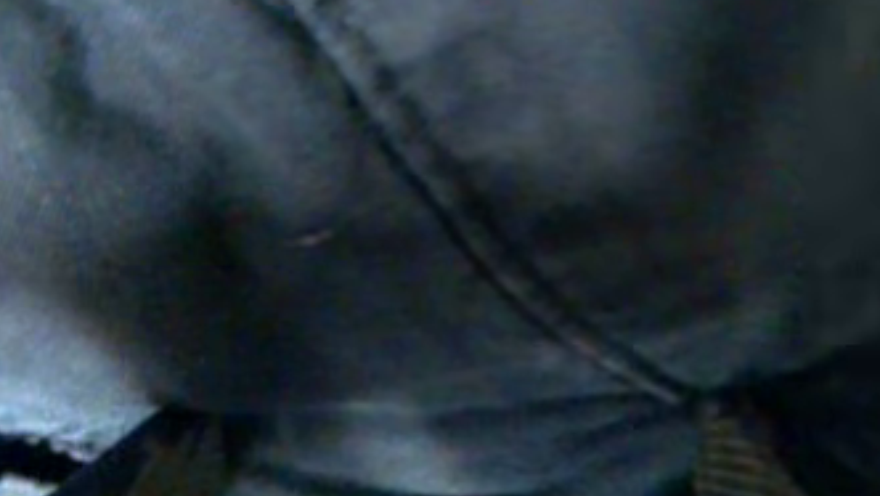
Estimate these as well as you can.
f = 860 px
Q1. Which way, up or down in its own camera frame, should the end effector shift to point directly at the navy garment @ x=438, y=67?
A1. up

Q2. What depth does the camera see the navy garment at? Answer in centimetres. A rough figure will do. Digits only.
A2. 8

